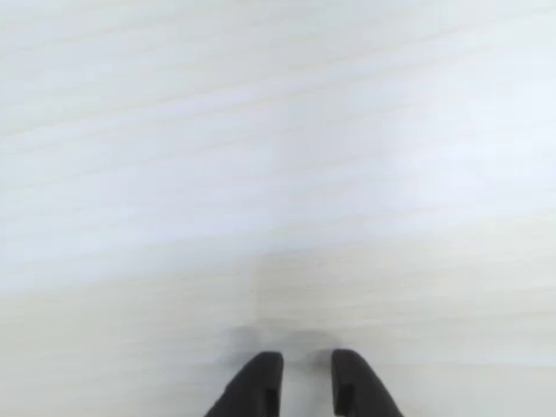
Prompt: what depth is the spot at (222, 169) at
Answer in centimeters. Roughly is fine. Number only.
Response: 13

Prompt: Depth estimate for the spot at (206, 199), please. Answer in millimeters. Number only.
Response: 133

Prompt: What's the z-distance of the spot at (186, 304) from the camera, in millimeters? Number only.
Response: 132

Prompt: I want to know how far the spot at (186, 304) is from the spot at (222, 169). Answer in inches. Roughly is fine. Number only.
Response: 2

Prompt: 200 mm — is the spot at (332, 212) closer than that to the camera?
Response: Yep

